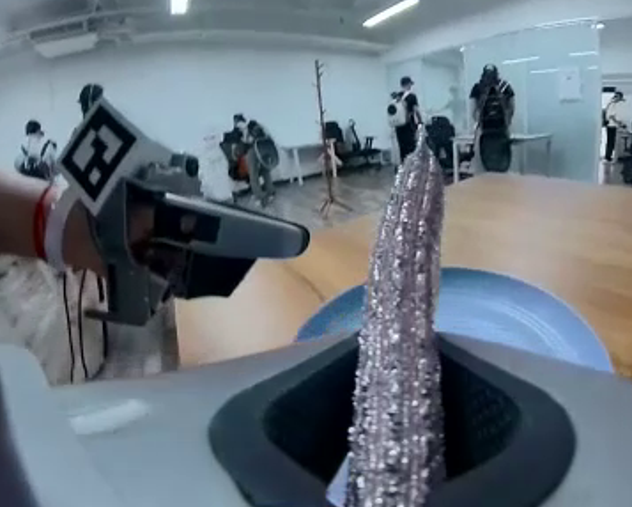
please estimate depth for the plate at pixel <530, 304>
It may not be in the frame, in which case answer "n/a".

The plate at pixel <530, 304> sits about 0.20 m away.

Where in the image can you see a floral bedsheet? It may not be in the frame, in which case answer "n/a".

n/a

